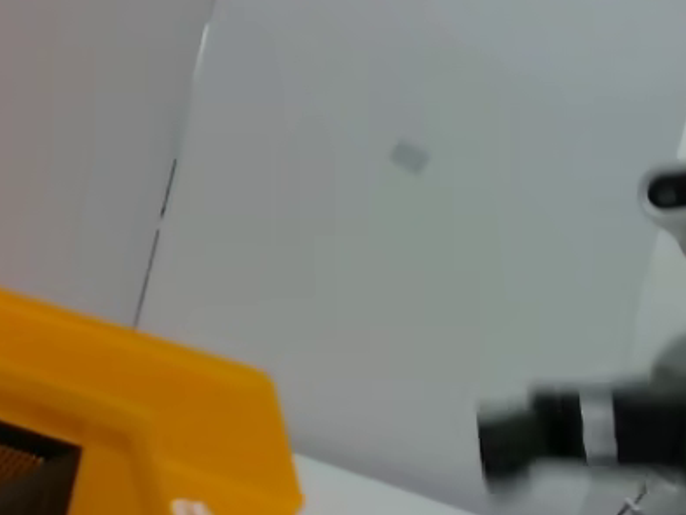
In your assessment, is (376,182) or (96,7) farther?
(376,182)

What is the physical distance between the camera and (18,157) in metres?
0.692

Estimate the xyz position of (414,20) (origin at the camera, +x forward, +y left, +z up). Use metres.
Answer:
(0.864, -0.058, 0.194)

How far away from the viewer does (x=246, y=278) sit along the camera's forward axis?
90.1 cm

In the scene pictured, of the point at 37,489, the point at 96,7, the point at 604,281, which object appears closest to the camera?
the point at 37,489

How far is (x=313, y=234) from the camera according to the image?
88.7 centimetres

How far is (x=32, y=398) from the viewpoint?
440 millimetres

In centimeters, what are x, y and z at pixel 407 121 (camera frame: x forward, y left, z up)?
(86.7, -5.3, 11.2)

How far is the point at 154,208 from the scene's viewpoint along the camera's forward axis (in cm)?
89.9

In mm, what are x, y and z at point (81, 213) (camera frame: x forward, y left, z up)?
(787, 193, 32)

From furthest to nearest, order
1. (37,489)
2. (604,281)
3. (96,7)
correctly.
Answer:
1. (604,281)
2. (96,7)
3. (37,489)

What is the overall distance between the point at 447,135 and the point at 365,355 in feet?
0.635

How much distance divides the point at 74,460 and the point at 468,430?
52.0cm

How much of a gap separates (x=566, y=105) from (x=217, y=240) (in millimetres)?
310

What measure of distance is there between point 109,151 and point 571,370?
15.72 inches

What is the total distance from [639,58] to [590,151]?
0.080 metres

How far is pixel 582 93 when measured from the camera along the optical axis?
0.837 metres

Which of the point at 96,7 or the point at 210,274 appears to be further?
the point at 210,274

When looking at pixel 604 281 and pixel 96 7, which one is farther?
pixel 604 281

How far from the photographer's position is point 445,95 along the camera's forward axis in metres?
0.860

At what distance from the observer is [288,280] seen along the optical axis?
0.893 m

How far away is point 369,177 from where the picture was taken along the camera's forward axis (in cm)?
87.5

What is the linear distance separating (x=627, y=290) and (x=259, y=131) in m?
0.328
